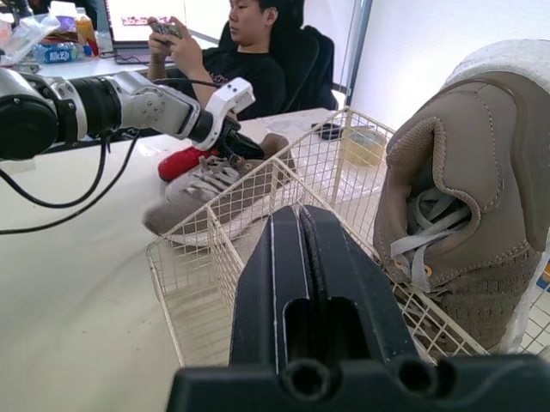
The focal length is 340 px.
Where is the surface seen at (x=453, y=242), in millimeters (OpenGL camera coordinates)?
(88, -19, -165)

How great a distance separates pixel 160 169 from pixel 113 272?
213mm

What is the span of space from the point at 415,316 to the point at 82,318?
1.139ft

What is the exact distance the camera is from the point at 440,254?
172mm

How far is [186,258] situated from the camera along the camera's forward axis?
1.491 feet

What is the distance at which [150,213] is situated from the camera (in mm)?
432

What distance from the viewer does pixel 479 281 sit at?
0.179 metres

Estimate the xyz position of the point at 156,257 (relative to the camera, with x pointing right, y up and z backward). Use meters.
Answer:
(-0.159, -0.073, -0.452)

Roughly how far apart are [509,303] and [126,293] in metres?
0.382

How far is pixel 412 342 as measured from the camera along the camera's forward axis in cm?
6.2

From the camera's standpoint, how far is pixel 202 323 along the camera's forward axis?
38.0 centimetres

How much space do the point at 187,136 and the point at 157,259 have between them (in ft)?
0.566

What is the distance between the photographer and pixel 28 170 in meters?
0.585

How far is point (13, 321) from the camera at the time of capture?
1.186ft

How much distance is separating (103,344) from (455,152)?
371 mm

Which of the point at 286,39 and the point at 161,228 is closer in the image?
the point at 161,228

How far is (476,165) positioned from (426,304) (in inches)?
3.56

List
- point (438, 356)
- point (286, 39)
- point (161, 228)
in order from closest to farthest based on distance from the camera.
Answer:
1. point (438, 356)
2. point (161, 228)
3. point (286, 39)

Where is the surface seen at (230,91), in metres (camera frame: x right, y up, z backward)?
(-0.063, 0.159, -0.477)

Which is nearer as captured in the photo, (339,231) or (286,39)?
(339,231)

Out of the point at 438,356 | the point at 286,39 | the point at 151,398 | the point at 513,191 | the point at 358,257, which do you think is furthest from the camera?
the point at 286,39

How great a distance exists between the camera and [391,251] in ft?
0.618

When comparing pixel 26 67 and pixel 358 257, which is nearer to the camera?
pixel 358 257
